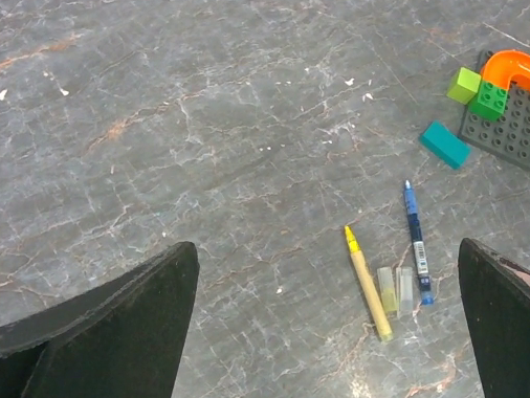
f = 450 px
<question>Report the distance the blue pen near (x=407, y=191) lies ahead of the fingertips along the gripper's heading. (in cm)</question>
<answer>20.0 cm.</answer>
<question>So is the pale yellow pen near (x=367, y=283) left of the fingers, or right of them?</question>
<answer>Right.</answer>
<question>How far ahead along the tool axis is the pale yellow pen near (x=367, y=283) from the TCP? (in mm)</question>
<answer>110 mm.</answer>
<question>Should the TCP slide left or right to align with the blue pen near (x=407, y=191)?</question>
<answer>Right.</answer>
